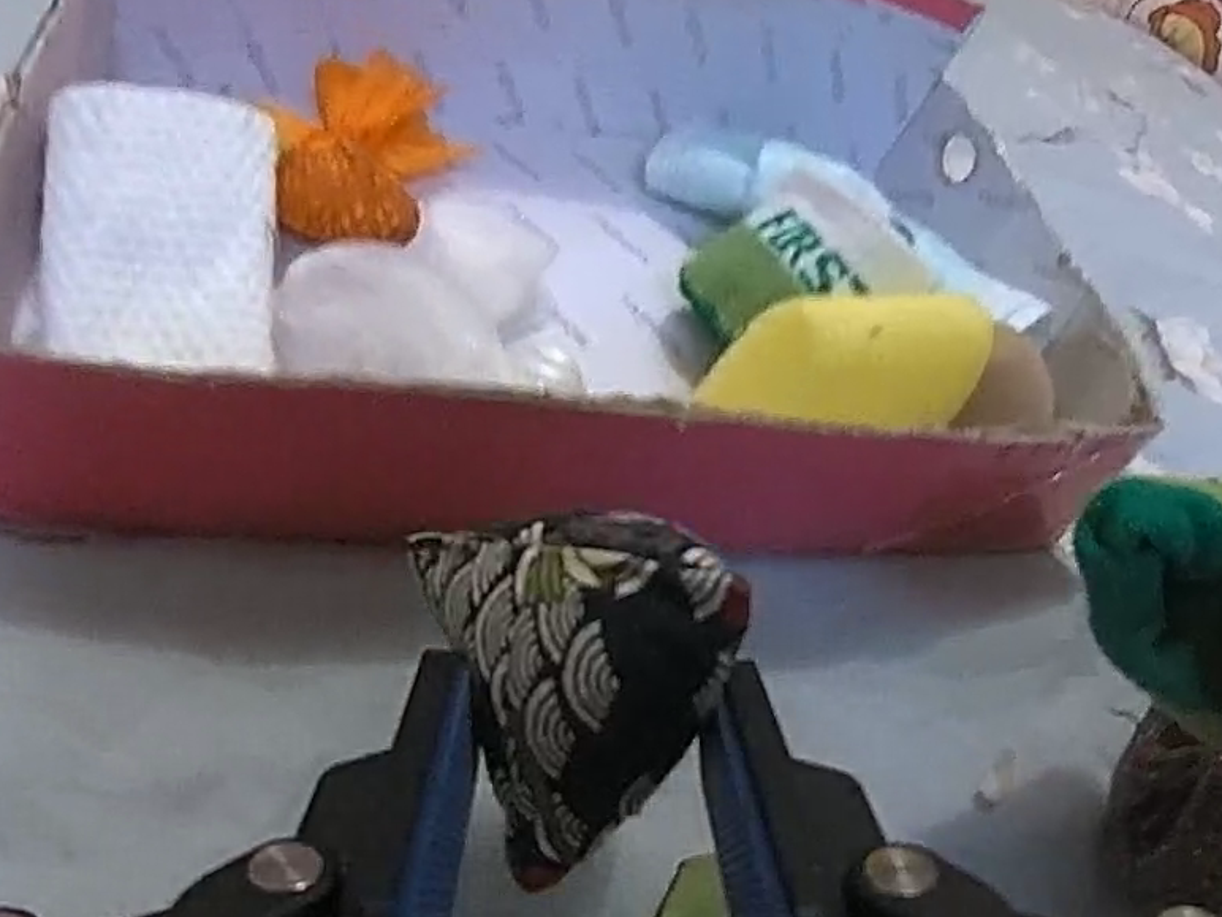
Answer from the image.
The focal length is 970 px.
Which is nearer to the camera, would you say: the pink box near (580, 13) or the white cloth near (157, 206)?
The white cloth is closest.
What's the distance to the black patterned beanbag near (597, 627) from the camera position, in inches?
The black patterned beanbag near (597, 627) sits about 4.2 in away.
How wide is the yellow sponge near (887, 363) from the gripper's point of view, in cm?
Probably around 2.6 cm.
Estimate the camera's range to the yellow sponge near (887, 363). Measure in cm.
18.8 cm.
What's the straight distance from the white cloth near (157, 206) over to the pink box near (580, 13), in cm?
Roughly 15.8 cm.
